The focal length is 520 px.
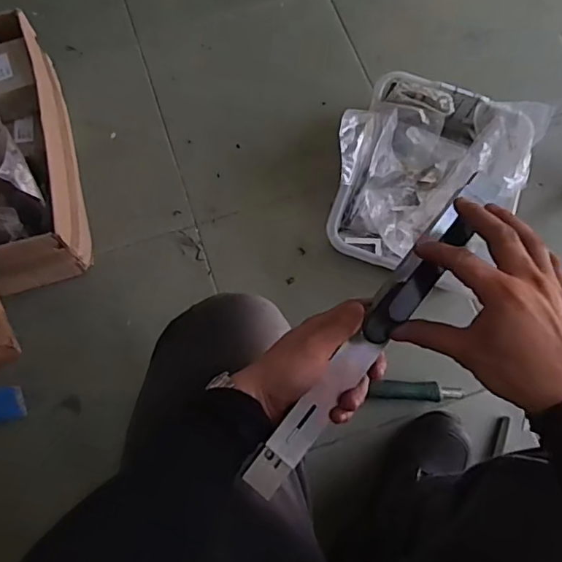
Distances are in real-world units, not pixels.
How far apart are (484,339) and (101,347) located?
63.5cm

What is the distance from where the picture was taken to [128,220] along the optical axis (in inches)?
34.79

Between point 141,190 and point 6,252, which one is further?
point 141,190

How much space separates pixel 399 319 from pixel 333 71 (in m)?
0.703

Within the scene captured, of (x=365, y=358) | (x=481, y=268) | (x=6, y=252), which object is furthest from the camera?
(x=6, y=252)

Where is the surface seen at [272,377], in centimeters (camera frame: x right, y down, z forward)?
(-0.9, 8.1, 45.1)

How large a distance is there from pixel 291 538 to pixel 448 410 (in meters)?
0.465

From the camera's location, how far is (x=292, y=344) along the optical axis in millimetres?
460

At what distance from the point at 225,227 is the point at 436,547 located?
22.61 inches

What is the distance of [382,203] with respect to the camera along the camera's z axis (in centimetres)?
90.6

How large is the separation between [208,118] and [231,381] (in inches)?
24.81

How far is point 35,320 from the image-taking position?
84.0 centimetres

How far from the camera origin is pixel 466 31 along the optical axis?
1073 millimetres

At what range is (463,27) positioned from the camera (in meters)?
1.070

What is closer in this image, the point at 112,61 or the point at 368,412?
the point at 368,412

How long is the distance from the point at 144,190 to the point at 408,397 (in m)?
0.560

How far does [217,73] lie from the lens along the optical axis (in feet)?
3.196

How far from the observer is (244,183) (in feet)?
3.050

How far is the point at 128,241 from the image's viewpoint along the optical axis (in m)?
0.876

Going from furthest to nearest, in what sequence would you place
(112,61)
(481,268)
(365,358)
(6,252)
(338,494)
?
(112,61) > (338,494) > (6,252) > (365,358) > (481,268)

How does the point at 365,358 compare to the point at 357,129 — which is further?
the point at 357,129

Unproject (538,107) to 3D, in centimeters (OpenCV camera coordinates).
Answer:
(42.7, -29.2, 88.9)

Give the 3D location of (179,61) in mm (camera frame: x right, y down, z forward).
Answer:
(-202, -437, 972)
